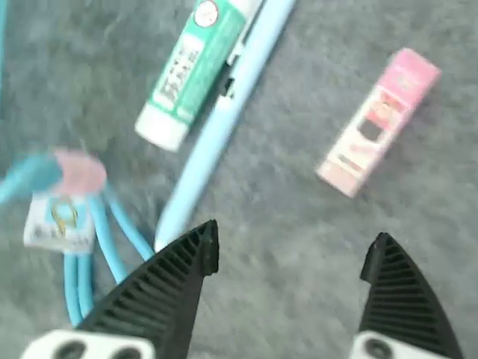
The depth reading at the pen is 6 inches.
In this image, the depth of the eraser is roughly 6 inches.
